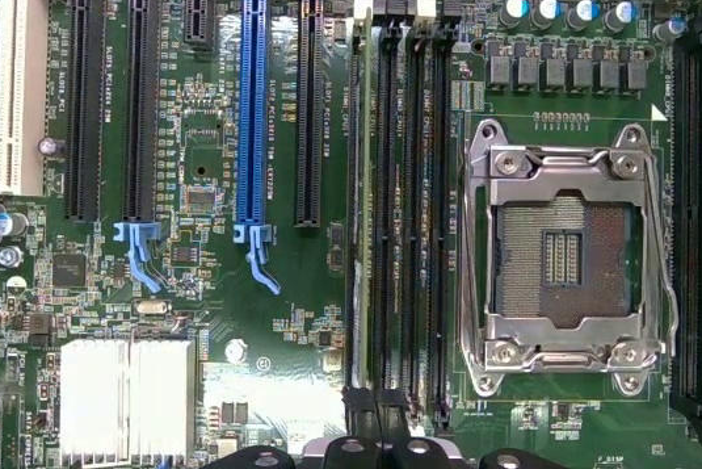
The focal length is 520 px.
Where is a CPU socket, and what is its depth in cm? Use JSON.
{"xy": [564, 285], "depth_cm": 19.3}
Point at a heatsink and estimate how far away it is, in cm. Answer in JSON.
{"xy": [127, 396], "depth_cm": 18.1}
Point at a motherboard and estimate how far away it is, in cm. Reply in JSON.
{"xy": [281, 150], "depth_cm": 19.3}
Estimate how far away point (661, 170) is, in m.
0.20
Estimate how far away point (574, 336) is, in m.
0.19
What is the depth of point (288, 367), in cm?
19.2
